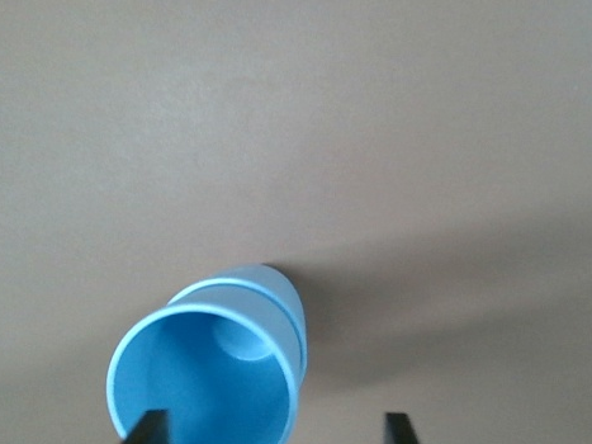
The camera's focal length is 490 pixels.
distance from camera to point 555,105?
324mm or so.
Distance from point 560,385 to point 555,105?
It's about 195mm.
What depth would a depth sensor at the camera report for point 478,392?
About 341mm from the camera.
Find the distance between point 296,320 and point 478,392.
My estimate is 173mm.
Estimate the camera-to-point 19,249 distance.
Around 354mm.
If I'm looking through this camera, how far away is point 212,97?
Maybe 338mm.
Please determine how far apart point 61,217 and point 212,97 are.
About 136mm.
